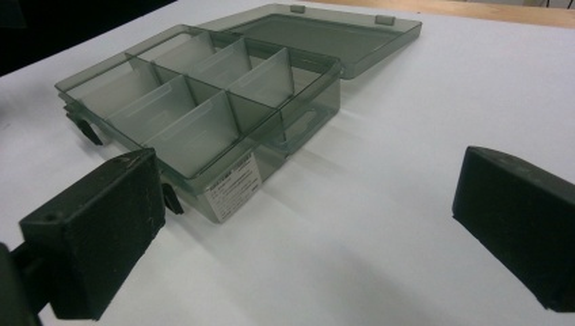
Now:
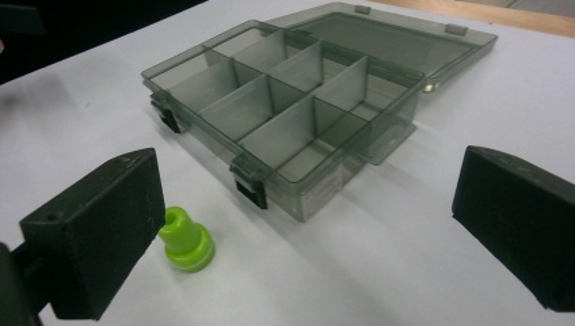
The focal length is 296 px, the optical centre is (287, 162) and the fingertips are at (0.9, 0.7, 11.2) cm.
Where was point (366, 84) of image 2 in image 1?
[292, 78]
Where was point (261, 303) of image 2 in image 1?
[167, 316]
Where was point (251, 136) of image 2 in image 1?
[157, 137]
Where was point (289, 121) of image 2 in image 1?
[203, 119]
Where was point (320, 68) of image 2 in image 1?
[248, 66]
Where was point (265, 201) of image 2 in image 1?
[178, 205]
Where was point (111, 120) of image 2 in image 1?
[31, 139]
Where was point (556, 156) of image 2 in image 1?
[477, 131]
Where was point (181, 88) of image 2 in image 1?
[93, 97]
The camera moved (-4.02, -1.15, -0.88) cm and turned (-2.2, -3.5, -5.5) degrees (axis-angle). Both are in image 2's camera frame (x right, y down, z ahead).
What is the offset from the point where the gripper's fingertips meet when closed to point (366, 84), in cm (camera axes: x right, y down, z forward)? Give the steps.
In image 1: (292, 78)
Lens distortion: small
Corrected for the turn = (292, 78) rotated by (2.2, 3.5, 5.5) degrees = (319, 67)
Parallax in x = 319 - 366 = -47 px
Pixels from centre = 319 - 287 = 32 px
Depth = (focal length * move right - pixels from centre * move ahead) / parallax = (296 * (-4.02) - 32 * (-0.88)) / (-47) = (-1189.92 - (-28.16)) / (-47) = -1161.76 / (-47) = 24.7 cm
Right of the camera = (x - centre x) * depth / focal length = (366 - 287) * 24.7 / 296 = 6.6 cm
Down from the camera = (y - centre y) * depth / focal length = (84 - 162) * 24.7 / 296 = -6.5 cm
From the fingertips = (right, down, depth) - fingertips = (6.6, -6.5, 24.7) - (0.9, 0.7, 11.2) = (5.7, -7.2, 13.5) cm
If I closed now, would that point be between the fingertips? no
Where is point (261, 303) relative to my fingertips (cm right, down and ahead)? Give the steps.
In image 1: (167, 316)
Lens distortion: small
Corrected for the turn = (167, 316) rotated by (2.2, 3.5, 5.5) degrees = (177, 288)
Parallax in x = 177 - 261 = -84 px
Pixels from centre = 177 - 287 = -110 px
Depth = (focal length * move right - pixels from centre * move ahead) / parallax = (296 * (-4.02) - (-110) * (-0.88)) / (-84) = (-1189.92 - 96.8) / (-84) = -1286.72 / (-84) = 15.3 cm
Right of the camera = (x - centre x) * depth / focal length = (261 - 287) * 15.3 / 296 = -1.3 cm
Down from the camera = (y - centre y) * depth / focal length = (303 - 162) * 15.3 / 296 = 7.3 cm
From the fingertips = (right, down, depth) - fingertips = (-1.3, 7.3, 15.3) - (0.9, 0.7, 11.2) = (-2.2, 6.6, 4.1) cm
If I closed now, would that point be between the fingertips? no
